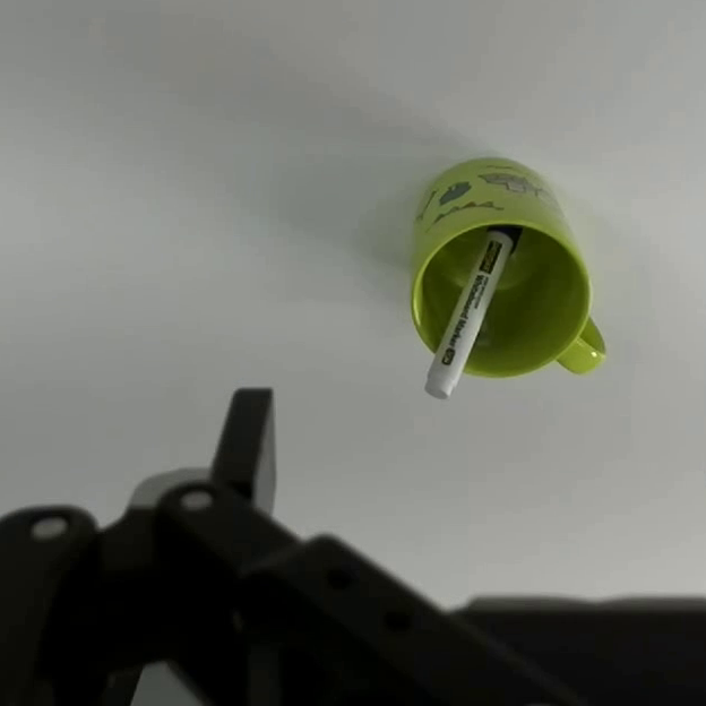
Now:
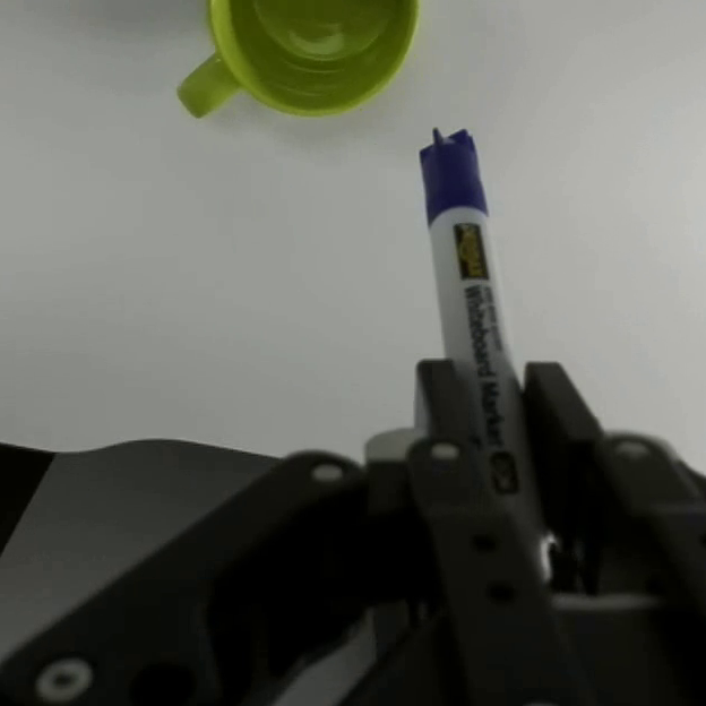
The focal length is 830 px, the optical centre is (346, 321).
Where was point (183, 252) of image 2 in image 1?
[327, 461]
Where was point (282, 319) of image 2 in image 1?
[412, 511]
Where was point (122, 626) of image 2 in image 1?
on the gripper
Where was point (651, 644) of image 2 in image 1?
on the gripper
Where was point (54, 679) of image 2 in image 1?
on the gripper
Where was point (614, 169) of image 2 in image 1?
out of view
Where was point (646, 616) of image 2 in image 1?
on the gripper
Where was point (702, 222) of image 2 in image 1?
out of view
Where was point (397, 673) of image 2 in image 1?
on the gripper
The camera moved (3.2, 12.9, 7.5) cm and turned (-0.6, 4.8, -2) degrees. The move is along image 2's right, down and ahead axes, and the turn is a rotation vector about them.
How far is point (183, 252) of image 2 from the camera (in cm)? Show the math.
In image 1: (327, 461)
Lens distortion: small
Corrected for the turn = (327, 461) rotated by (0.6, -4.8, 2) degrees = (252, 451)
Shift in y = 451 − 252 = 199 px
Pixels from centre = 451 − 321 = 130 px
Depth = (focal length × move down − pixels from centre × move ahead) ÷ shift = (830 × 12.9 − 130 × 7.5) ÷ 199 = (10707 − 975) ÷ 199 = 9732 ÷ 199 = 48.9 cm
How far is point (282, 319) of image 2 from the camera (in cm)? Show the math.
In image 1: (412, 511)
Lens distortion: small
Corrected for the turn = (412, 511) rotated by (0.6, -4.8, 2) degrees = (336, 502)
Shift in y = 502 − 319 = 183 px
Pixels from centre = 502 − 321 = 181 px
Depth = (focal length × move down − pixels from centre × move ahead) ÷ shift = (830 × 12.9 − 181 × 7.5) ÷ 183 = (10707 − 1357.5) ÷ 183 = 9349.5 ÷ 183 = 51.1 cm
